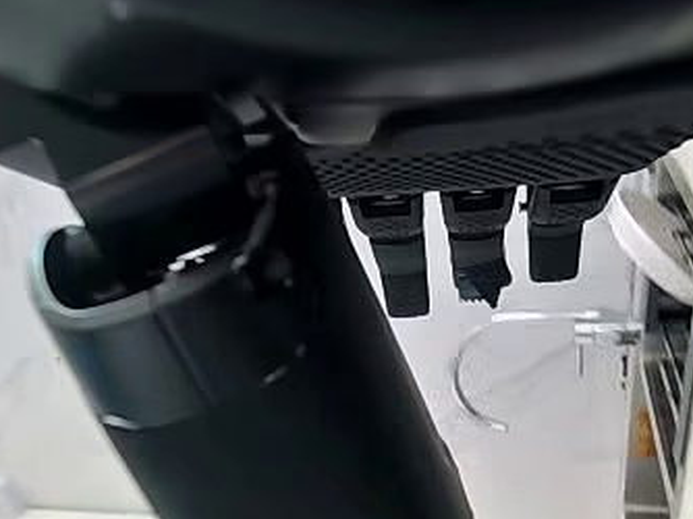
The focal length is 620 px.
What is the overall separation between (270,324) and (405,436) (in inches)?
0.89

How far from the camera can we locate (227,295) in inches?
2.47

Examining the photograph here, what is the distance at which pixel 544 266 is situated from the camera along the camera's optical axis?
186 millimetres

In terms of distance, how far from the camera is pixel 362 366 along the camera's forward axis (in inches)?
2.75

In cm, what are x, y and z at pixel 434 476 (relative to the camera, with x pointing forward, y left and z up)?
(7.7, -1.1, -2.8)

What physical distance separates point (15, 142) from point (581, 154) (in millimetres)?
68

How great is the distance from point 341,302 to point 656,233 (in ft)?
2.121

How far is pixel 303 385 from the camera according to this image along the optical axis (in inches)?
2.60

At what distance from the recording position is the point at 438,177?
102mm

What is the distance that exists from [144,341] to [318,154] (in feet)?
0.105

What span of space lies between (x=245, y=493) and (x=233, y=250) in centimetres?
2.7

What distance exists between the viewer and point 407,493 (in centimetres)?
7.2

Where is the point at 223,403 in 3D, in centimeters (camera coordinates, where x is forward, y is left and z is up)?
(6.5, 1.3, -1.5)

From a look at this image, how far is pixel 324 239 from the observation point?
0.068 m

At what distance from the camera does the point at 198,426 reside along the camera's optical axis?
0.215 feet

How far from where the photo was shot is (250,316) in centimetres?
6.4

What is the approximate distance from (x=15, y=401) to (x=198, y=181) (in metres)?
1.347

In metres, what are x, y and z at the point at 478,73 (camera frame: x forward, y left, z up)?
(0.055, -0.011, 0.015)
